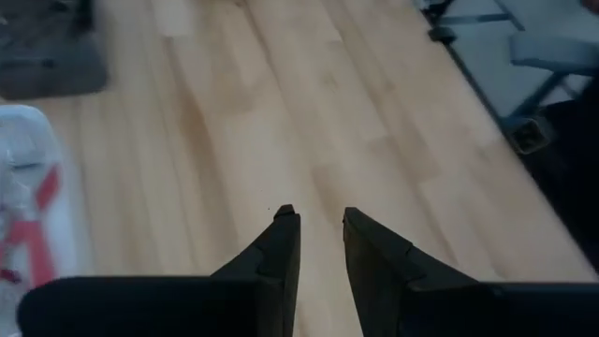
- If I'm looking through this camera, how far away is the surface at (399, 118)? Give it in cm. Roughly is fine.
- About 46 cm
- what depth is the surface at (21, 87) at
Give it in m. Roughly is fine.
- About 0.34 m
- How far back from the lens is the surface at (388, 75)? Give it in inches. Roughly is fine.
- About 20 in
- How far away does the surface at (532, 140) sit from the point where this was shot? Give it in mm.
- About 449 mm
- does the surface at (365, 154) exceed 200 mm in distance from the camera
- Yes
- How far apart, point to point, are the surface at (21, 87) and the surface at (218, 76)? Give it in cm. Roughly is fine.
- About 22 cm
